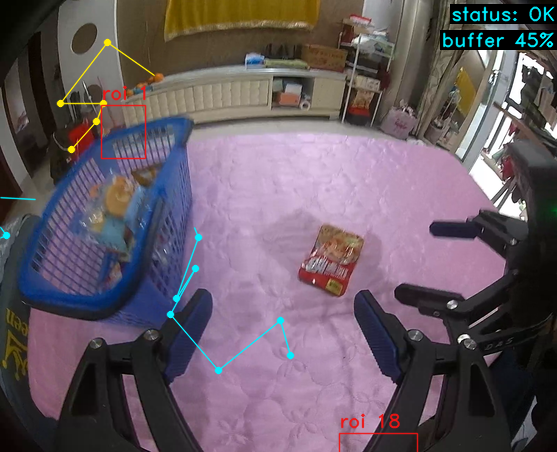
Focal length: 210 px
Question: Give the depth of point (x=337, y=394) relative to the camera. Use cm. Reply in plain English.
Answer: That's 16.5 cm.

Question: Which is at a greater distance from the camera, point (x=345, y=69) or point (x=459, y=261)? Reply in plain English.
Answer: Point (x=345, y=69) is further away.

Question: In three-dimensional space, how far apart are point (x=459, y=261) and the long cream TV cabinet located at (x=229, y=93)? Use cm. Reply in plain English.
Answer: approx 157.4 cm

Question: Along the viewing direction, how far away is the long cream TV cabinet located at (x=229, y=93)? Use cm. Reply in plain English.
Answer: It's roughly 124.8 cm from the lens.

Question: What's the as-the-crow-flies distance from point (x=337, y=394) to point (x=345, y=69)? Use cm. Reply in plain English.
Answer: Straight line: 187.2 cm.

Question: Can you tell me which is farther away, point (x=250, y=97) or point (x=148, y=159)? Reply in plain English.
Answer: Point (x=250, y=97).

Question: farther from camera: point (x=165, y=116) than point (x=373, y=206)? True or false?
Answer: True.

